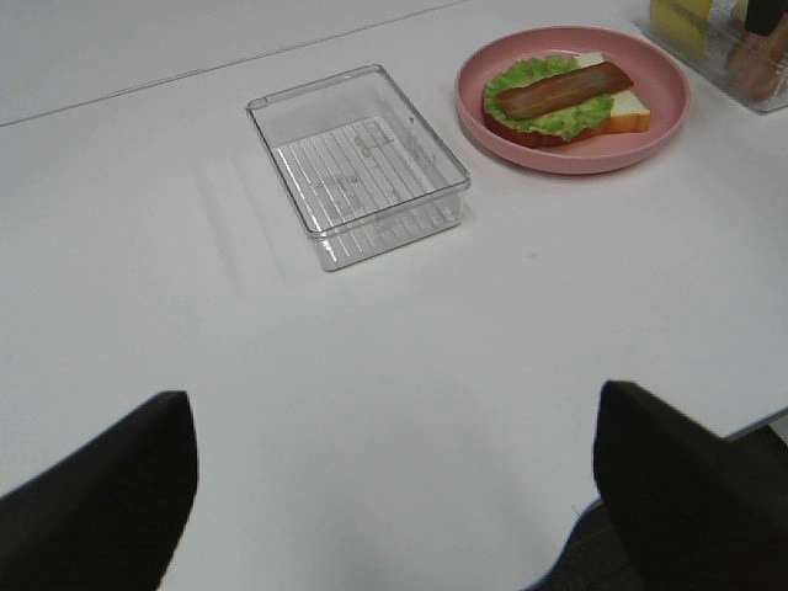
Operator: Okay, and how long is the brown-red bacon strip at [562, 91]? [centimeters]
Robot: Looks like 12.3 cm.
